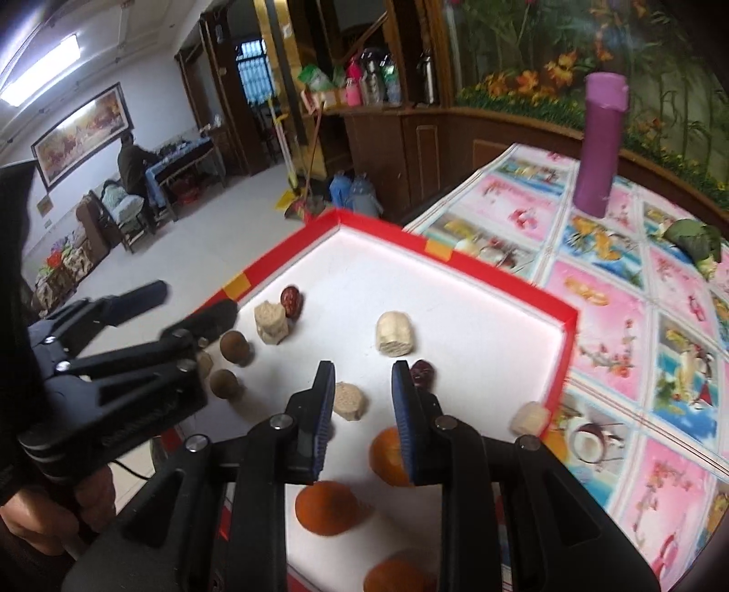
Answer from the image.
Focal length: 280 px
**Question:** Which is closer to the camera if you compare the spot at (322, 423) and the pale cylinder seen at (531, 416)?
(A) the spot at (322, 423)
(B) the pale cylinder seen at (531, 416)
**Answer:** (A) the spot at (322, 423)

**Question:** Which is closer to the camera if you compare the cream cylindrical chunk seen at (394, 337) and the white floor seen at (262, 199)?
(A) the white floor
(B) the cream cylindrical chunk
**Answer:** (B) the cream cylindrical chunk

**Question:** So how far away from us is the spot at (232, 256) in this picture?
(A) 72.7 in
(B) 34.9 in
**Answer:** (A) 72.7 in

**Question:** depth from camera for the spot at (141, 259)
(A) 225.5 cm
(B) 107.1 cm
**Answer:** (A) 225.5 cm

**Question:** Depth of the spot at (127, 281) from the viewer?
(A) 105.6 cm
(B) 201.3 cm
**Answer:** (B) 201.3 cm

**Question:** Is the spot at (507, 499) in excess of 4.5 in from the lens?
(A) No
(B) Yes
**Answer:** (A) No

